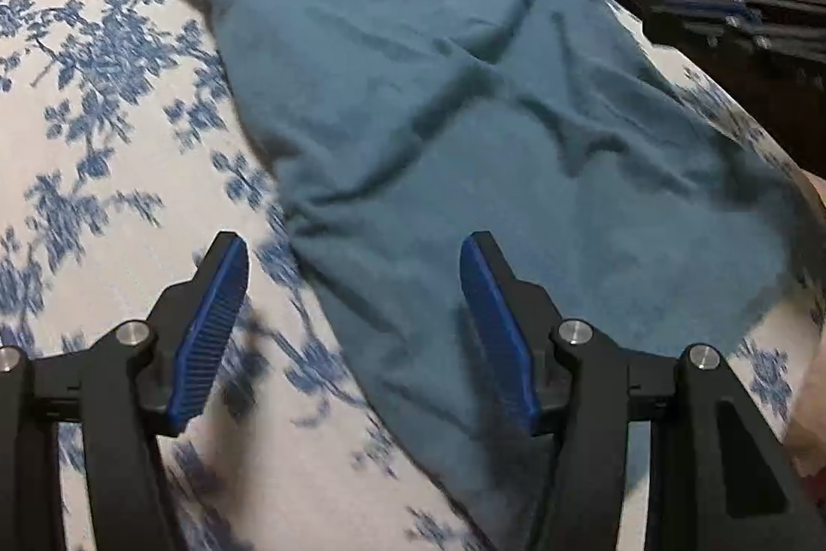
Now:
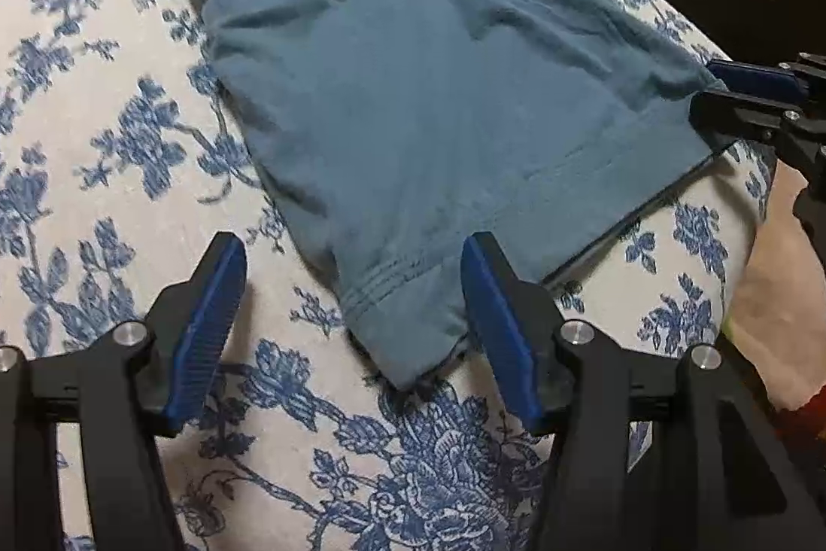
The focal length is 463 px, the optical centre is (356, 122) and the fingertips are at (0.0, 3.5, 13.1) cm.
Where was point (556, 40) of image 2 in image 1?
[647, 163]
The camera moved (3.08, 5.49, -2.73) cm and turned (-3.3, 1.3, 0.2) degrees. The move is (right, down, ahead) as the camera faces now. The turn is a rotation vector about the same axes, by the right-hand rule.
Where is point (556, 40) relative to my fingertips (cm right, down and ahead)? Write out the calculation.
Same point in image 1: (647, 163)
Lens distortion: too large to triangulate
Depth ≈ 19.3 cm
Right of the camera ≈ 9.0 cm
Down from the camera ≈ -3.7 cm
Offset = (right, down, depth) − fingertips = (9.0, -3.7, 19.3) − (0.0, 3.5, 13.1) = (9.0, -7.2, 6.2) cm
Between the fingers? no
